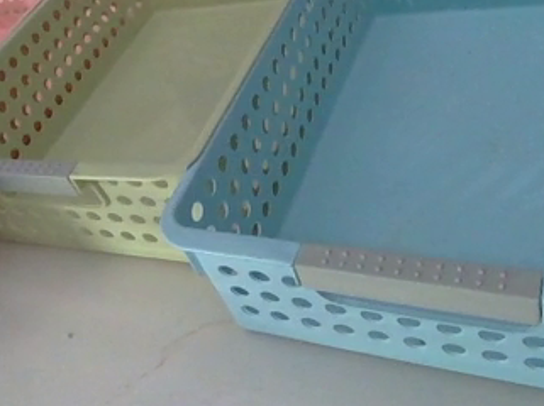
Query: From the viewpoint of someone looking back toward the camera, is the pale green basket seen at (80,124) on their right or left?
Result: right
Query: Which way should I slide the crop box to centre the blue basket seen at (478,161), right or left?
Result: right
